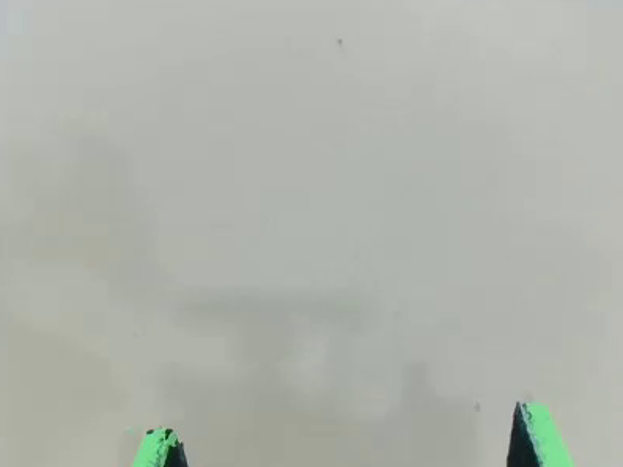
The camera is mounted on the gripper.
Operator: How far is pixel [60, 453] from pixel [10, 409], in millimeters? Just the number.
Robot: 31
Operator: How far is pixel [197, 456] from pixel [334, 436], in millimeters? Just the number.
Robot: 61
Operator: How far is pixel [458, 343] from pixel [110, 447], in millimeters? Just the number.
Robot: 164
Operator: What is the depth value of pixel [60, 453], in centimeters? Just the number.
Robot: 22
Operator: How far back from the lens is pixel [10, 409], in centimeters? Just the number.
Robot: 22
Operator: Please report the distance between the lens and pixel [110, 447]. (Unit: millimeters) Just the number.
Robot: 227
